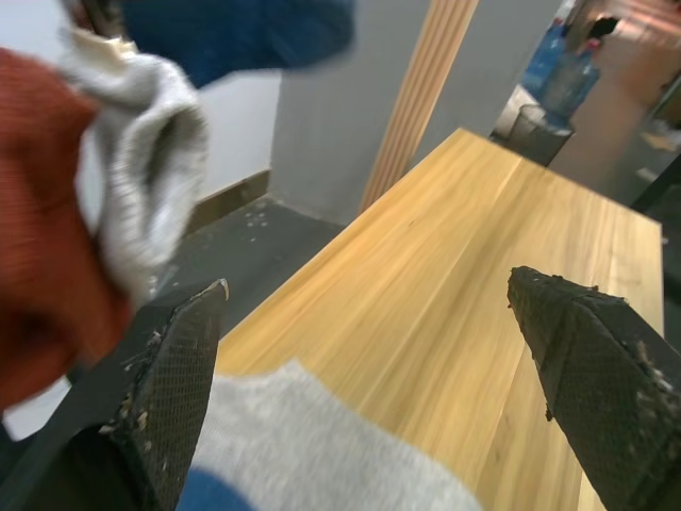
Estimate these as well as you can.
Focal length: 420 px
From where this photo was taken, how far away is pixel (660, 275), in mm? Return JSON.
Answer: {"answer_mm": 462}
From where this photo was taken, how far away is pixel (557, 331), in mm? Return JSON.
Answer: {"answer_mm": 84}
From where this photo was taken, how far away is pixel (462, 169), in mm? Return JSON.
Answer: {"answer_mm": 535}
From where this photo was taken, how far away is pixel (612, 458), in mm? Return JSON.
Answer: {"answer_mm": 68}
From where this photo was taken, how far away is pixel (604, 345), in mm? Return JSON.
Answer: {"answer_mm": 70}
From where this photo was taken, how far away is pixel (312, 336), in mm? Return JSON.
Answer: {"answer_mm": 307}
